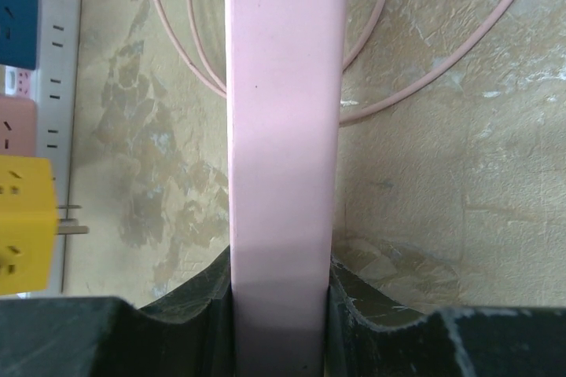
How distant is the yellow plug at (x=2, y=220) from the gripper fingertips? 0.135 m
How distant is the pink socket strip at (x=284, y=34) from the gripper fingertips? 0.098 m
